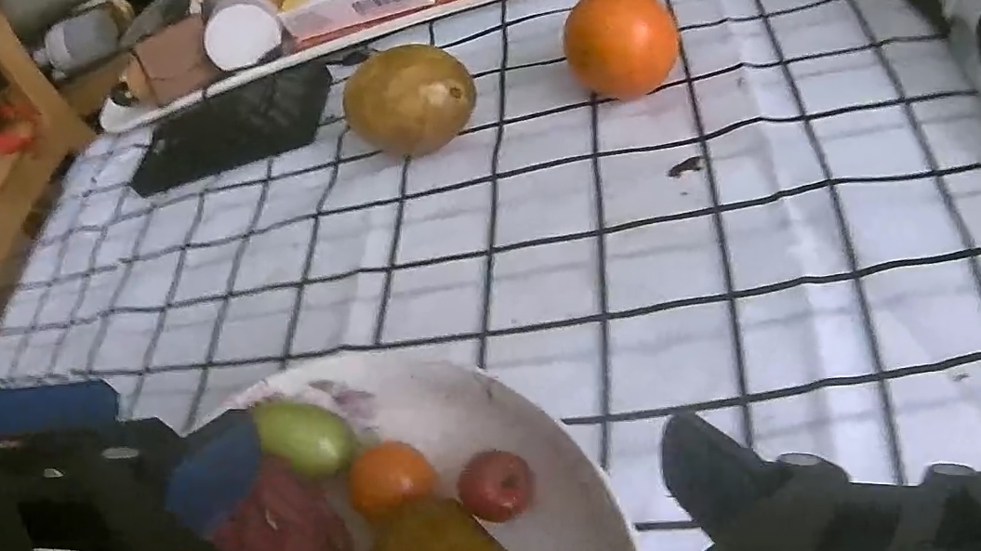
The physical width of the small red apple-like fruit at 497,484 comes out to 2 cm.
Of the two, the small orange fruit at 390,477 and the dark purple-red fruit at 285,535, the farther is the small orange fruit.
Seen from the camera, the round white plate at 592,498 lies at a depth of 18 cm.
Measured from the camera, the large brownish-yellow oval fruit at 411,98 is 31 cm away.
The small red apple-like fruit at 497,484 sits 20 cm from the camera.
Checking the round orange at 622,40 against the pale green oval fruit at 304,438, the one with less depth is the pale green oval fruit.
